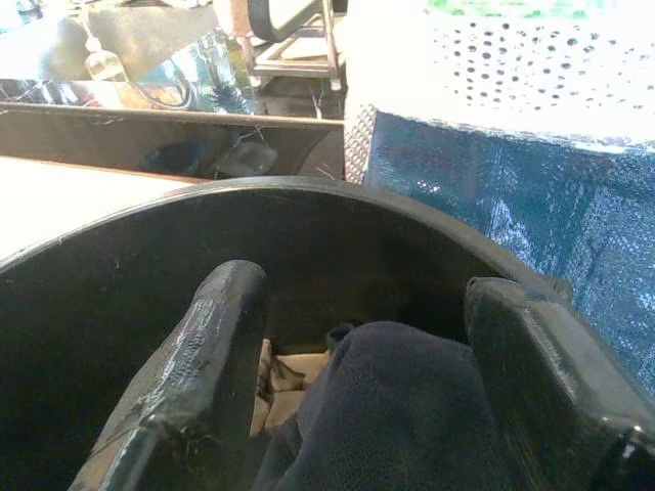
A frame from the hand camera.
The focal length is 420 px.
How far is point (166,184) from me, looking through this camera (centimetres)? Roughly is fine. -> Close to 62 centimetres.
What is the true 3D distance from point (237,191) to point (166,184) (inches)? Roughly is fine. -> Somewhere around 17 inches.
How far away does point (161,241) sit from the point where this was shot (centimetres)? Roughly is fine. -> The depth is 24 centimetres.
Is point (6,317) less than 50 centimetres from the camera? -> yep
